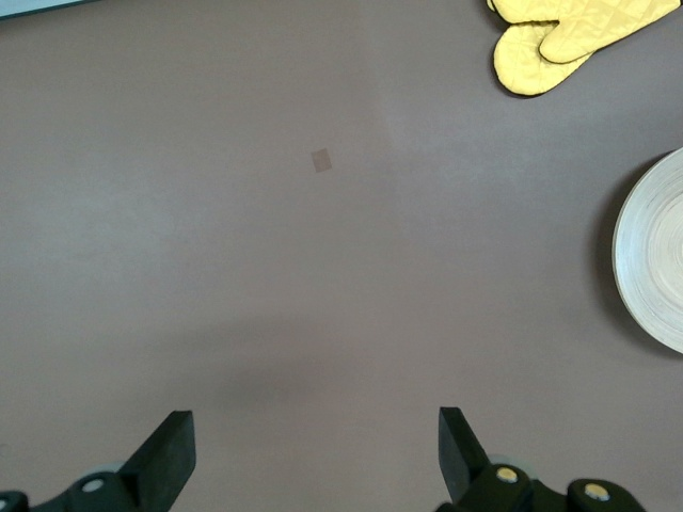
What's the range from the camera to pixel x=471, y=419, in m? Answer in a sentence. Relative to the camera, pixel x=471, y=419 sits at a depth of 0.614 meters.
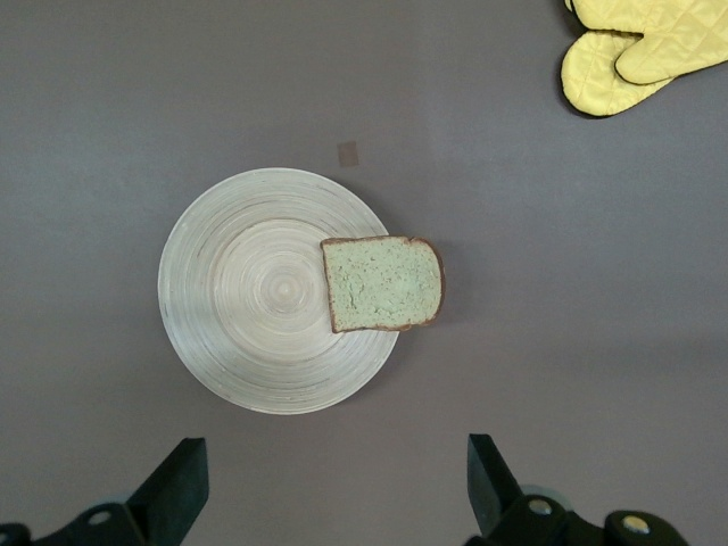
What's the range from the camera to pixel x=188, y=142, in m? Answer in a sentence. Relative to the camera, pixel x=188, y=142 sits at a depth of 0.557 meters.
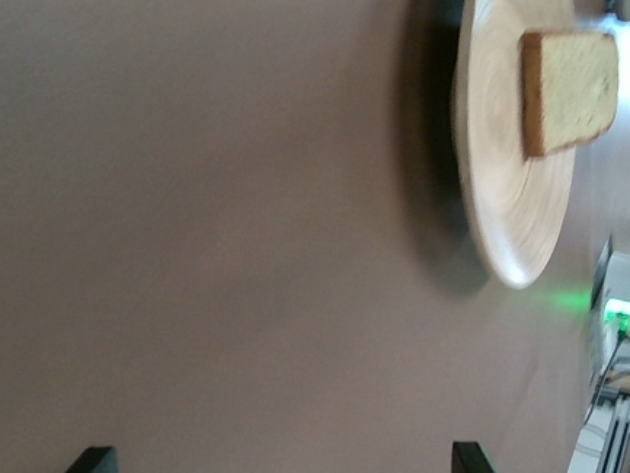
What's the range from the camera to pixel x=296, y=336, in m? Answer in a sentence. Relative to the camera, pixel x=296, y=336 sits at a depth of 0.296 meters.
